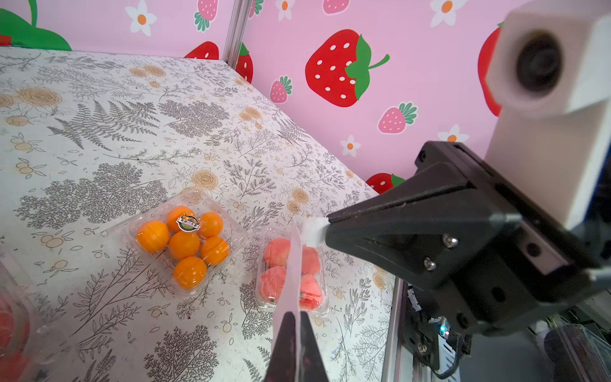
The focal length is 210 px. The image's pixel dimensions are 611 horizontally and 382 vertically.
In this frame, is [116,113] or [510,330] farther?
[116,113]

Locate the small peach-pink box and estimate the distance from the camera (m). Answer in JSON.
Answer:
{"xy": [273, 281], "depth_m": 0.252}

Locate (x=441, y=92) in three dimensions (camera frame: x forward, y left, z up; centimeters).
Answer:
(48.6, -32.7, 22.5)

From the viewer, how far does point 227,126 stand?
0.46 meters

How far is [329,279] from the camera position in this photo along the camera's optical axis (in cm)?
33.7

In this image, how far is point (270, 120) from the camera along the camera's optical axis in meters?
0.57

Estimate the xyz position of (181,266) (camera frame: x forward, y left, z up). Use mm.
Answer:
(227, 123, -68)

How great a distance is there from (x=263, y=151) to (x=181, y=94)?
0.680 feet

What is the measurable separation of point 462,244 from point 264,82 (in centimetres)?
73.6

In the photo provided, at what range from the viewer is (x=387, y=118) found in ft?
1.84

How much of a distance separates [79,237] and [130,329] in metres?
0.11

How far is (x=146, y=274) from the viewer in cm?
22.9

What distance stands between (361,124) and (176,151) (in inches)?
18.46

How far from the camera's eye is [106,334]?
0.19 m

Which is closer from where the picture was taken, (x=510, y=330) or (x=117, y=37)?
(x=510, y=330)

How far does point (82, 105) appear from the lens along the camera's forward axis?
0.32 metres

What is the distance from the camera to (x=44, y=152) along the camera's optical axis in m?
0.26

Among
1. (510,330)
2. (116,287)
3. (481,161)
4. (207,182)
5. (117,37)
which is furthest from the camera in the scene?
(117,37)
